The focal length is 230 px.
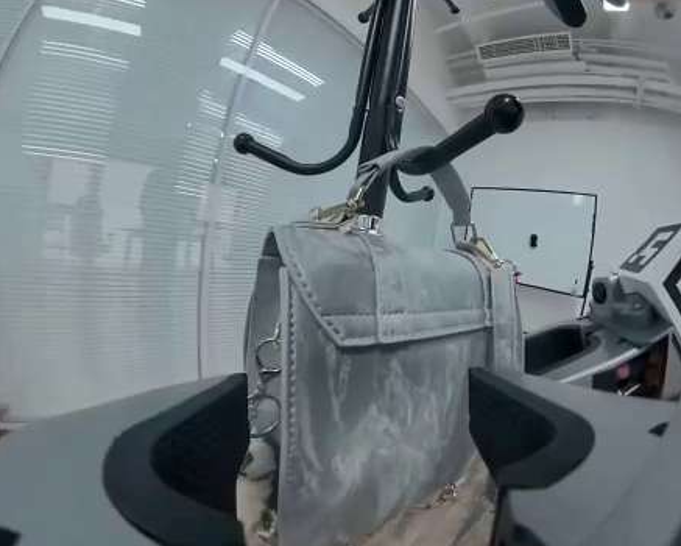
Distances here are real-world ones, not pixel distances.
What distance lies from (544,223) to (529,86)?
1.406 meters

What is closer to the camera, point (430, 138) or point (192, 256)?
point (192, 256)

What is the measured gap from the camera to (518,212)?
1.791 metres

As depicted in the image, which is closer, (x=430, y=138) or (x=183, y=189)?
(x=183, y=189)

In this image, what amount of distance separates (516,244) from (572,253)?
1.680 feet

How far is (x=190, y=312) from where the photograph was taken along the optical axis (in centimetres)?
102.4

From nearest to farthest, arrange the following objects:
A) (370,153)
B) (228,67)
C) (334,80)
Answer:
(370,153) < (228,67) < (334,80)

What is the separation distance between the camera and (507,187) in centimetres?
187.0

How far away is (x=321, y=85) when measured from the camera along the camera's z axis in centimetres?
116.6

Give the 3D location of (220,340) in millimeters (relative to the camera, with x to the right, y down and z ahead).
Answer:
(-615, 347, 1142)

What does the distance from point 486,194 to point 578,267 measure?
111.3cm

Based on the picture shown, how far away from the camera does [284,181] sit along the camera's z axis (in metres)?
1.193

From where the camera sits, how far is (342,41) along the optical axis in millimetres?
1145

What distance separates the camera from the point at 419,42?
5.227ft

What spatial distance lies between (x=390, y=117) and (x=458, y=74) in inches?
126.69

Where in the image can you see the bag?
[379, 376]

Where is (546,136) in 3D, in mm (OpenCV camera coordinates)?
(2121, -1426, 1680)

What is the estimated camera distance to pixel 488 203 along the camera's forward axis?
6.543 feet
